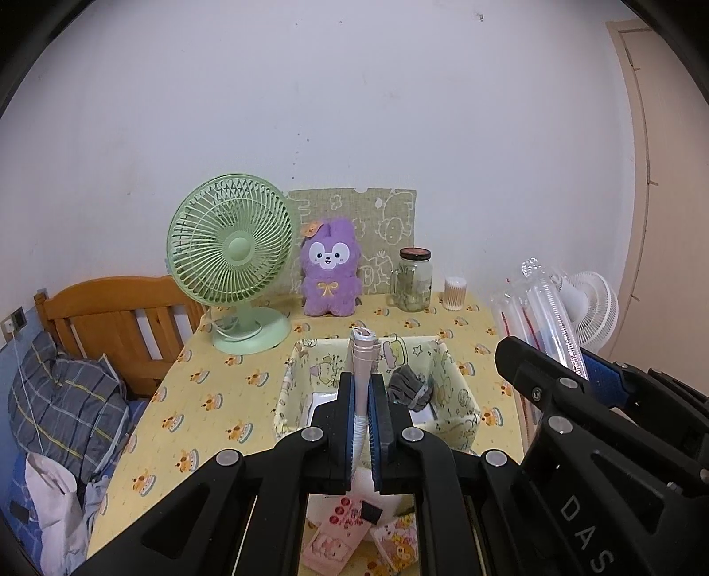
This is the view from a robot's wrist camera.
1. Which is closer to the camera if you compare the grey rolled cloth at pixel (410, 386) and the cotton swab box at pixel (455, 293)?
The grey rolled cloth.
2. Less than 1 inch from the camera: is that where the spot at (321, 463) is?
No.
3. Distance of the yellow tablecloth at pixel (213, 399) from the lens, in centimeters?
37.0 centimeters.
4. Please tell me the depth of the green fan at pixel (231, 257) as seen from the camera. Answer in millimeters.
364 millimeters.
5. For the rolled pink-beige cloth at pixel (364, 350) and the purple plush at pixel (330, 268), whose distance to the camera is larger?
The purple plush.
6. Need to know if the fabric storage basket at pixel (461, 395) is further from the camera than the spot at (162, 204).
No.
